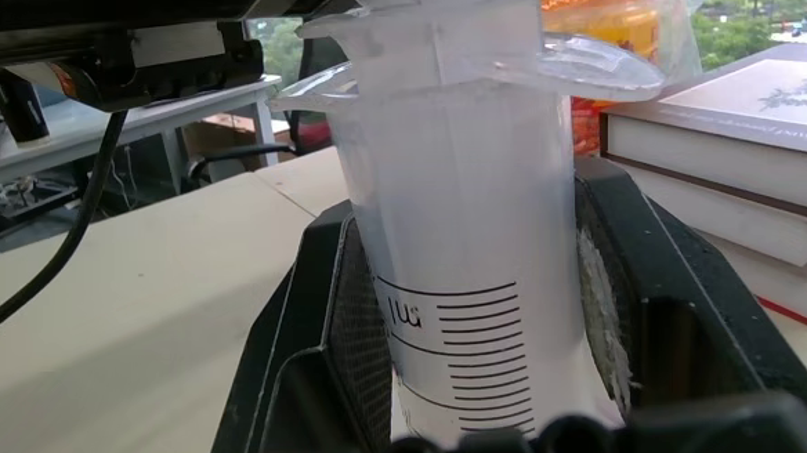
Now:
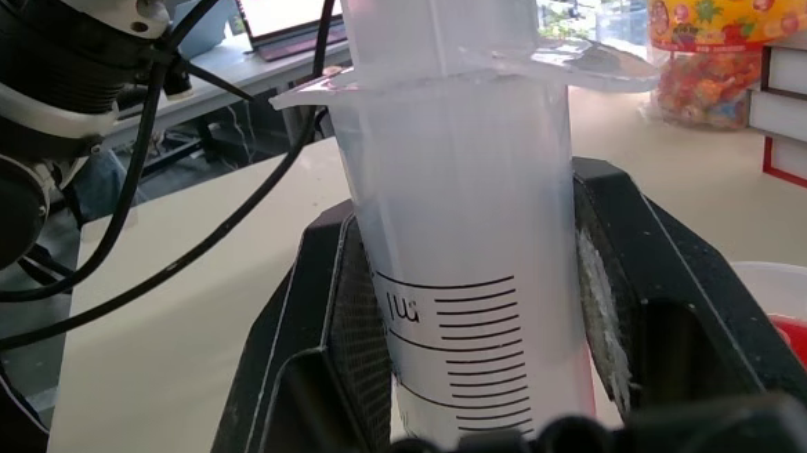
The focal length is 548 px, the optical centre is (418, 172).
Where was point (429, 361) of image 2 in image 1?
moved
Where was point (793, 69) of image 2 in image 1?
[627, 137]
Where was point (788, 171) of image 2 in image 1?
hidden
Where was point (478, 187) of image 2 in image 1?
moved
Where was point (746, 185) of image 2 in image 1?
hidden
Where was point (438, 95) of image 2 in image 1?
moved
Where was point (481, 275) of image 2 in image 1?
moved
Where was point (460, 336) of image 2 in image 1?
moved
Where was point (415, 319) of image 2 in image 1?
moved
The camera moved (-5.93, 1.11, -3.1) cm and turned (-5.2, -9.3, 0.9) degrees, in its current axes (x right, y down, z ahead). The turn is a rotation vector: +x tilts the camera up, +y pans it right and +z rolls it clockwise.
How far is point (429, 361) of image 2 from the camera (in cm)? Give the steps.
In image 1: it moved, so can't triangulate
Depth by eye ≈ 8.1 cm
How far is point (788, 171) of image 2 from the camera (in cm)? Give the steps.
In image 1: hidden, so can't triangulate
Depth by eye ≈ 40.6 cm
